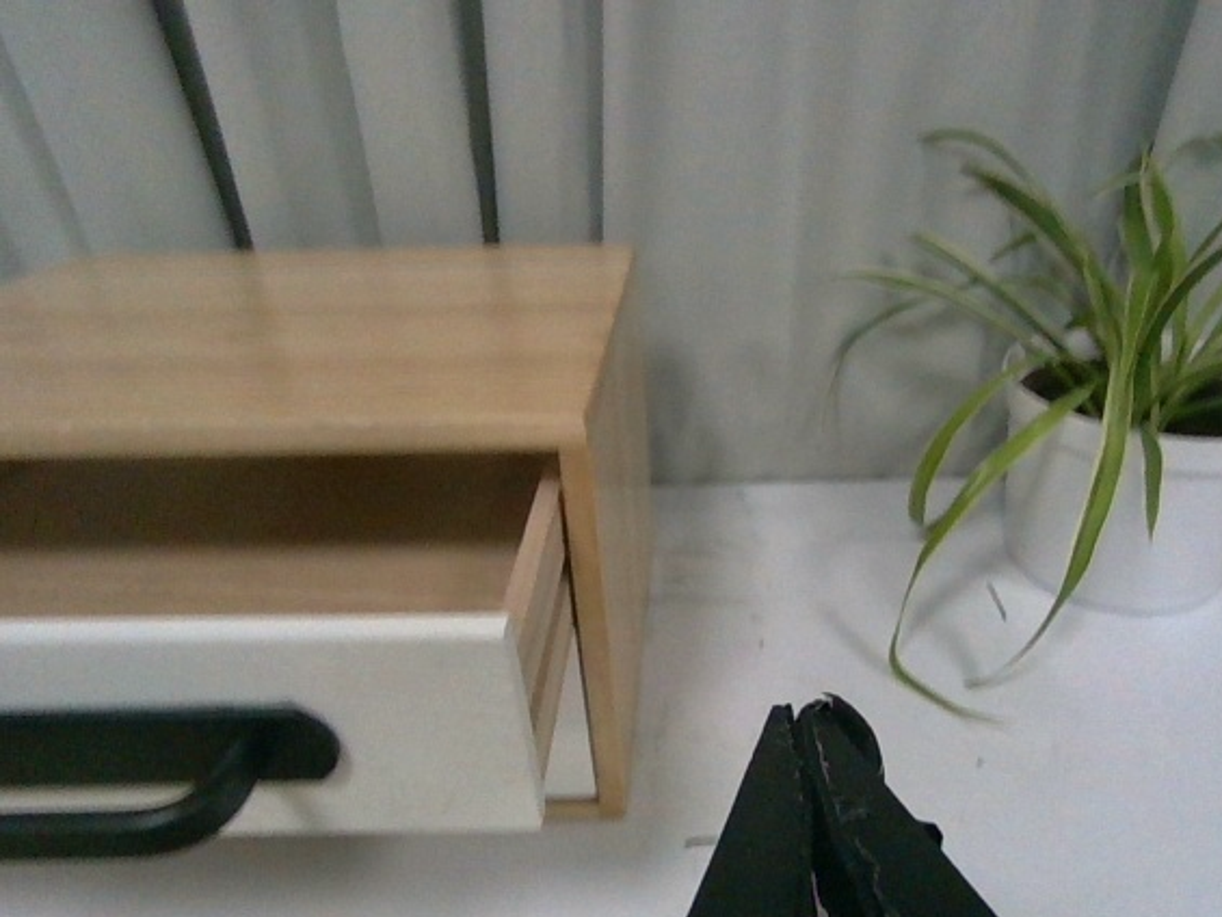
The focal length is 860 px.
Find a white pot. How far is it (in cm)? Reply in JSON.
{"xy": [1218, 476], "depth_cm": 47.7}
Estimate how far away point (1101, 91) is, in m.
0.543
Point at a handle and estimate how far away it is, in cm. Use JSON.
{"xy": [267, 740], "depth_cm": 23.3}
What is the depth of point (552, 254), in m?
0.512
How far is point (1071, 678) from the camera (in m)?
0.502
